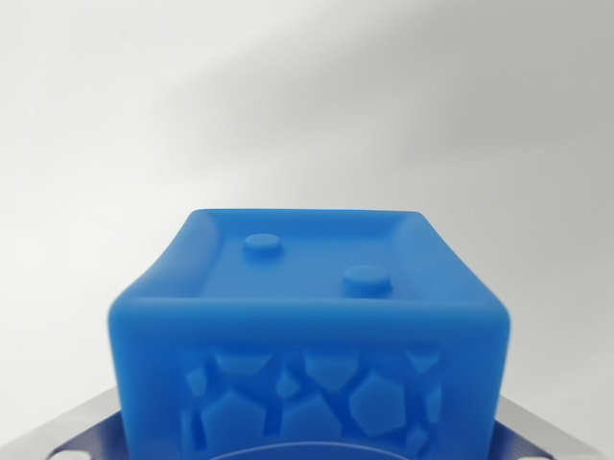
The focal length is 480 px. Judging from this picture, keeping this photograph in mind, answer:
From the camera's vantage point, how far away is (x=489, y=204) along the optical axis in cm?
24.3

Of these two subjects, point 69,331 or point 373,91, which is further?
point 69,331

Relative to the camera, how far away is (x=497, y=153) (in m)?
0.235

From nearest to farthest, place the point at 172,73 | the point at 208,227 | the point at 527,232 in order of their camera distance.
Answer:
the point at 208,227 < the point at 172,73 < the point at 527,232

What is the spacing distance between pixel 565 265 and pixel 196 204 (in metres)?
0.191

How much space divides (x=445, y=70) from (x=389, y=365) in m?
0.184

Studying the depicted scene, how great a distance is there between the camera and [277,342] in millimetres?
70

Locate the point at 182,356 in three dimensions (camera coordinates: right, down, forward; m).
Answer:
(-0.019, 0.018, 0.070)

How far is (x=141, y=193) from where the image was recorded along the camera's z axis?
0.241 metres

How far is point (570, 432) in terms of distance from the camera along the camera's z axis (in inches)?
11.19

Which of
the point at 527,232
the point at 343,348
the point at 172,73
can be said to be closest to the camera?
the point at 343,348

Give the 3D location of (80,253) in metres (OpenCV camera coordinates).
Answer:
(-0.120, 0.011, 0.250)

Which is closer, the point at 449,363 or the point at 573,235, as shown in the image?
the point at 449,363

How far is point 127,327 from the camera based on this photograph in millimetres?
69

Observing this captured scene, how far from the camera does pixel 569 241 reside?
24.8 cm

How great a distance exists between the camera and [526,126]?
231 millimetres

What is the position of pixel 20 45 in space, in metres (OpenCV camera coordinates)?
(-0.132, -0.084, 0.220)

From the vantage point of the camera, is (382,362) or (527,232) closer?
(382,362)

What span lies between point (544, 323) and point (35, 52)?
28.5 centimetres

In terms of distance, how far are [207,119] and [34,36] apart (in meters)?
0.083

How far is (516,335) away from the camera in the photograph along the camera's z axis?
266mm

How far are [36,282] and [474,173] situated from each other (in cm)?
23.0

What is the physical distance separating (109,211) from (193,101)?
70 millimetres
